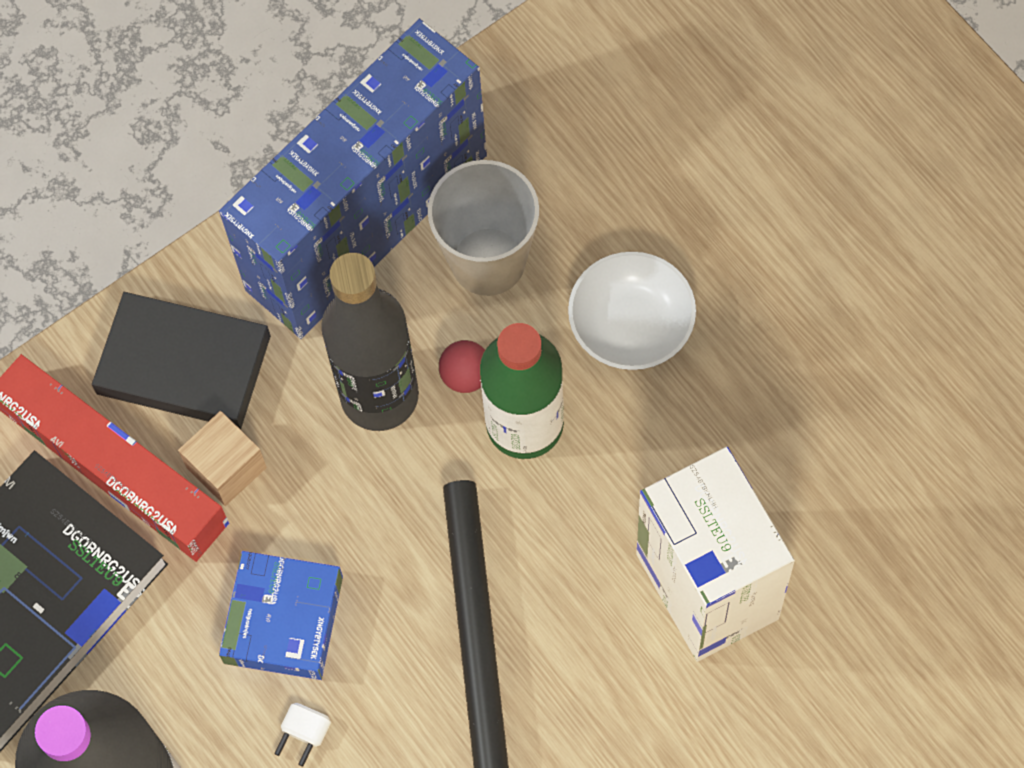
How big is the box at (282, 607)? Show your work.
Real span: about 8.3 cm
Edges: (269, 671), (292, 559)
Span in pixels = sqrt((292 - 269)^2 + (671 - 559)^2) = 114 px
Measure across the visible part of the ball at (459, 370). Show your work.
Real span: about 3.8 cm
Edges: (457, 391), (463, 340)
Span in pixels = sqrt((463 - 457)^2 + (391 - 340)^2) = 51 px
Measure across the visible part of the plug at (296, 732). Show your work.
Real span: about 3.0 cm
Edges: (281, 726), (320, 743)
Span in pixels = sqrt((320 - 281)^2 + (743 - 726)^2) = 43 px
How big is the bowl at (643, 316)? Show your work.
Real span: about 9.4 cm
Edges: (576, 282), (687, 338)
Span in pixels = sqrt((687 - 576)^2 + (338 - 282)^2) = 124 px
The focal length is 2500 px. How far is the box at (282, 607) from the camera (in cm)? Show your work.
Distance from the camera = focal length * real span / span in pixels = 2500 * 8.3 / 114 = 182.0 cm
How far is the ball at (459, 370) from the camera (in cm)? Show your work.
Distance from the camera = focal length * real span / span in pixels = 2500 * 3.8 / 51 = 186.3 cm
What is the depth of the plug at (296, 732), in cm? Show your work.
Distance from the camera = focal length * real span / span in pixels = 2500 * 3.0 / 43 = 174.4 cm
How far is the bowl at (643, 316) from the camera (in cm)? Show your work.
Distance from the camera = focal length * real span / span in pixels = 2500 * 9.4 / 124 = 189.5 cm
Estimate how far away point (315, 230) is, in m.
1.781
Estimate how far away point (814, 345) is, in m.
1.892
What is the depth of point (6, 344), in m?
2.570
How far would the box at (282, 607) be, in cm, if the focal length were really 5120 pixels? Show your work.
Distance from the camera = focal length * real span / span in pixels = 5120 * 8.3 / 114 = 372.8 cm
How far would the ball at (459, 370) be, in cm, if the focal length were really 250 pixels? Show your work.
Distance from the camera = focal length * real span / span in pixels = 250 * 3.8 / 51 = 18.6 cm
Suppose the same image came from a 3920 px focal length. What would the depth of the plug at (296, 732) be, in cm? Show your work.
Distance from the camera = focal length * real span / span in pixels = 3920 * 3.0 / 43 = 273.5 cm
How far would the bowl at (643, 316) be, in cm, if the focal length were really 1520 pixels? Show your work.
Distance from the camera = focal length * real span / span in pixels = 1520 * 9.4 / 124 = 115.2 cm
